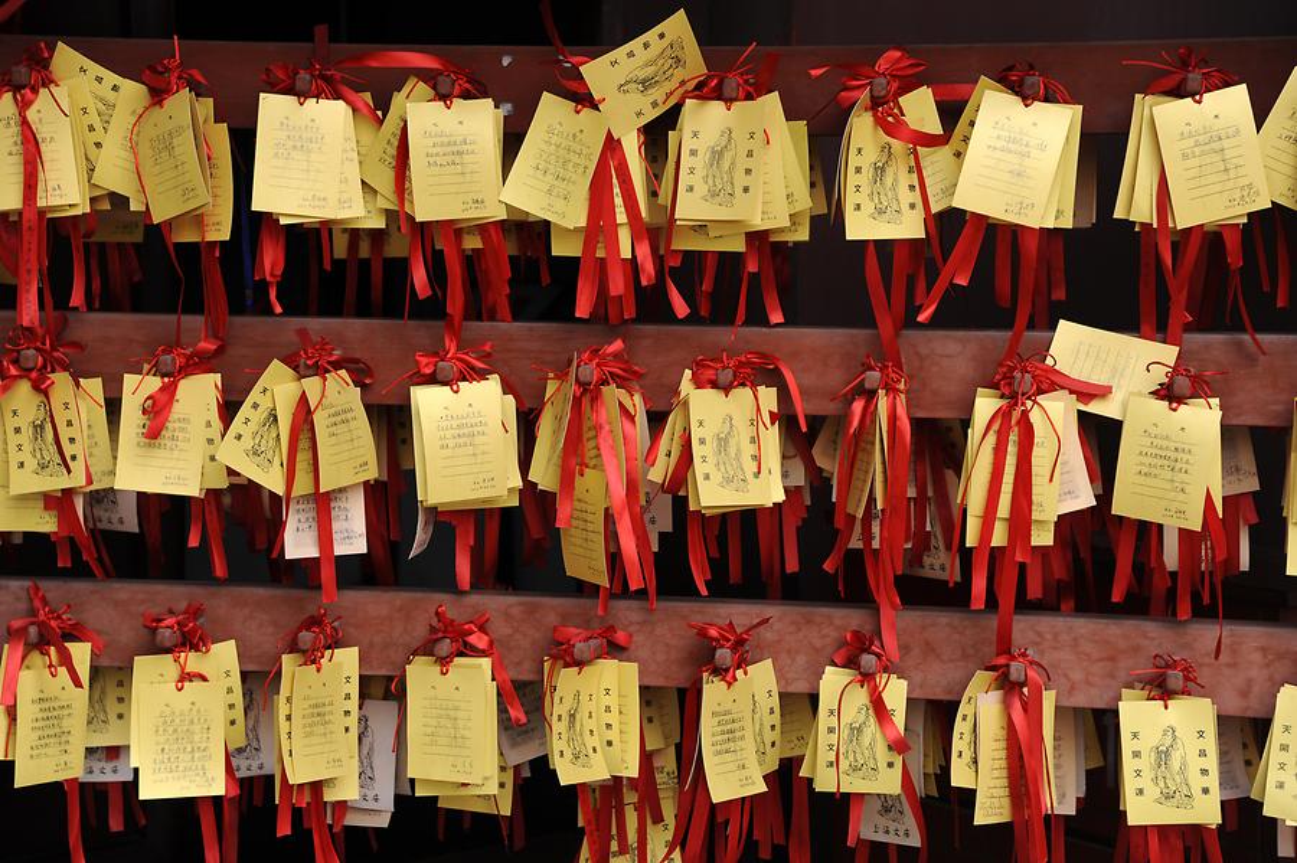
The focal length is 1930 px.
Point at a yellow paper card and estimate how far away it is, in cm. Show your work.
Pixel: (51, 721)
Endpoints: (36, 784), (68, 643)
Span in pixels = √((68 - 36)² + (784 - 643)²) = 145 px
Real span ≈ 12.8 cm
Depth = focal length · real span / span in pixels = 1930 · 12.8 / 145 = 170.4 cm
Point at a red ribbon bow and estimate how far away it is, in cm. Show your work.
Pixel: (1183, 74)
Endpoints: (1121, 64), (1237, 79)
Span in pixels = √((1237 - 1121)² + (79 - 64)²) = 117 px
Real span ≈ 9.7 cm
Depth = focal length · real span / span in pixels = 1930 · 9.7 / 117 = 160.0 cm
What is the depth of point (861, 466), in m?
1.703
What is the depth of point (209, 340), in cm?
169.9
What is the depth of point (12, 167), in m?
1.685
